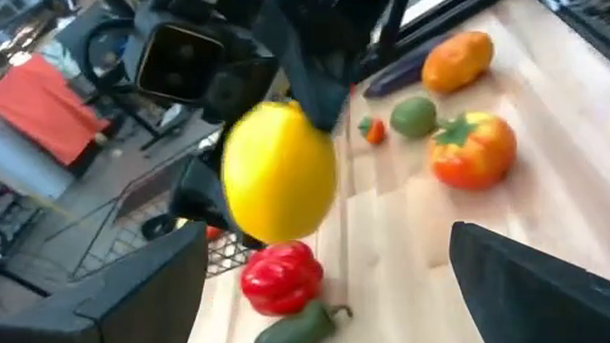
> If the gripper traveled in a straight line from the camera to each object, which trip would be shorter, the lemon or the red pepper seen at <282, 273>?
the lemon
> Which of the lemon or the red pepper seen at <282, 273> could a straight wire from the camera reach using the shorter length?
the lemon
